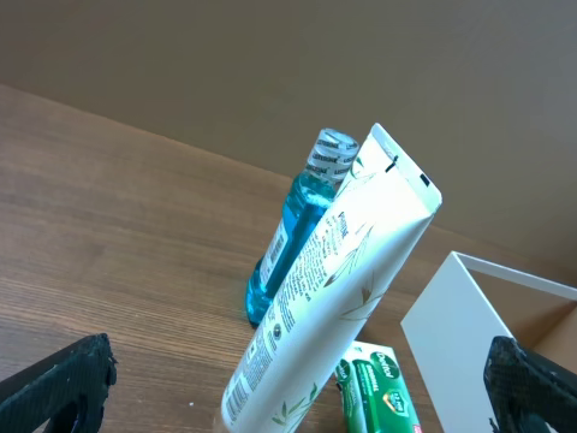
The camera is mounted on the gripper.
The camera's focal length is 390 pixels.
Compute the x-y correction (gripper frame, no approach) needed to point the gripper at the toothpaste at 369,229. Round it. That's 3 cm to the right and 0 cm up.
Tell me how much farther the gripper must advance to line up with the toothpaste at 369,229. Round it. 6 cm or so.
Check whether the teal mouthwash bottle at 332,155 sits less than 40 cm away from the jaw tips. Yep
